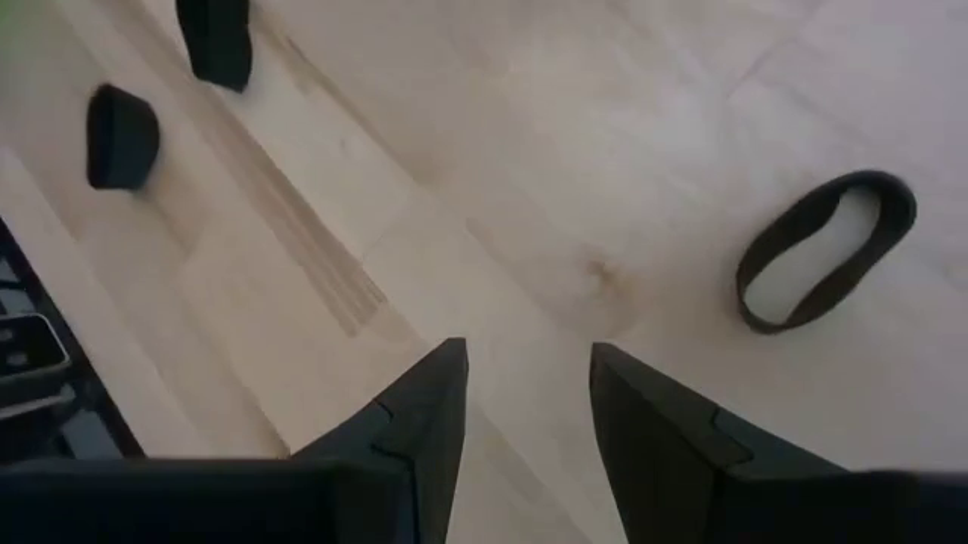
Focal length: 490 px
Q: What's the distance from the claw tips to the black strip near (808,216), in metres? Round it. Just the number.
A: 0.10
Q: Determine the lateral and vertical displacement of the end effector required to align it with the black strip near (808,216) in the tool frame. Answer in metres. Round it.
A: right by 0.09, up by 0.02
